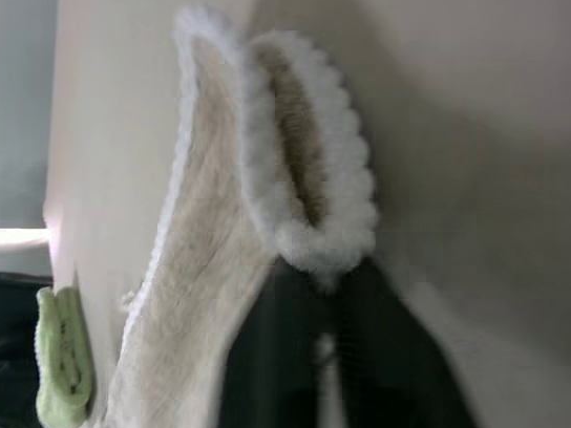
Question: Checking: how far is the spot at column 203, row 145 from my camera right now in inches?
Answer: 5.2 in from the camera.

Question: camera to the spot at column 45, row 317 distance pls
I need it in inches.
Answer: Estimated at 18.7 in.

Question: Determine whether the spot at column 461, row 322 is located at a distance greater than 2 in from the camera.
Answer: Yes.

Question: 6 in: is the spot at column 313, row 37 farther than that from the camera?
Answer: No.

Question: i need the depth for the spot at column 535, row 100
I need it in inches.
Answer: The spot at column 535, row 100 sits about 3.0 in away.

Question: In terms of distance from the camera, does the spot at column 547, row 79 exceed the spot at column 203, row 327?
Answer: No.

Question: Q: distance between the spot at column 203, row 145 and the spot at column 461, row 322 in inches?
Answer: 3.5 in

